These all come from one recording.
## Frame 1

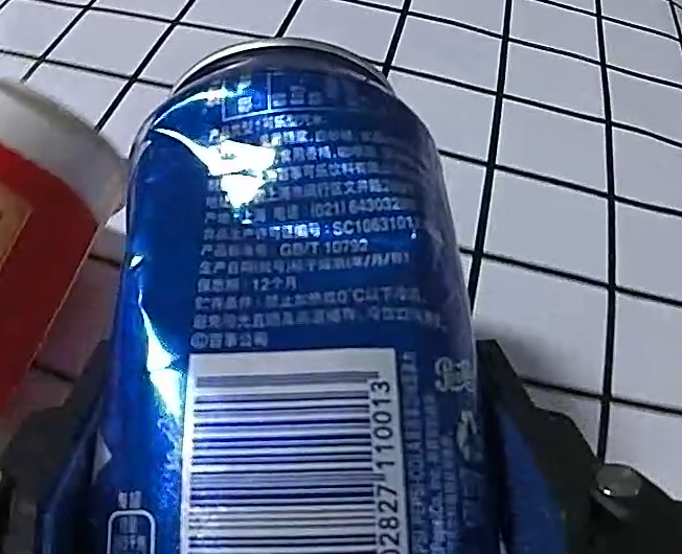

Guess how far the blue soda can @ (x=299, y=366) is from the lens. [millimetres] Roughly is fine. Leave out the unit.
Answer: 85
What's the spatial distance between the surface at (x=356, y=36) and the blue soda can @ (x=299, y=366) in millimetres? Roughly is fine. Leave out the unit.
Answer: 200
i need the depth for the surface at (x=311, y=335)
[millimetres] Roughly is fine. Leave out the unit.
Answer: 87
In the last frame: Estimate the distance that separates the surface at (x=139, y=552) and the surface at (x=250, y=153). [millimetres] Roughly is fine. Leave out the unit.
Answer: 63
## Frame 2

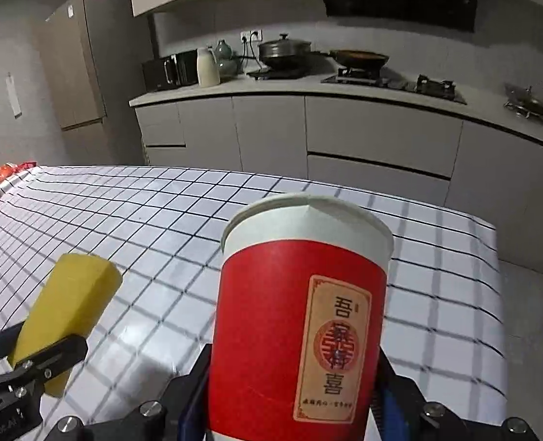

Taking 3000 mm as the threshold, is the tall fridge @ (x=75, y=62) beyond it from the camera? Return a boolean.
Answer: False
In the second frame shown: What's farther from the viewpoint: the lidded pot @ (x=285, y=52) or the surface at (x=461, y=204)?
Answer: lidded pot @ (x=285, y=52)
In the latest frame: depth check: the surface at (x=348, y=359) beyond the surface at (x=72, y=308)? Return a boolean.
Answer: False
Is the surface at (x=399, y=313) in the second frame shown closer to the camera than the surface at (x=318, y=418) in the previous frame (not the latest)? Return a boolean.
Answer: False
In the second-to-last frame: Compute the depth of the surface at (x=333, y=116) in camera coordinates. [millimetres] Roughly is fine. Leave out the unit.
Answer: 105
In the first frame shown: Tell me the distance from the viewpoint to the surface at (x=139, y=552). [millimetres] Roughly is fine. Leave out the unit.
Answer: 75
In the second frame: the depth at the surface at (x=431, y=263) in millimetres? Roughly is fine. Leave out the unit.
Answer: 276
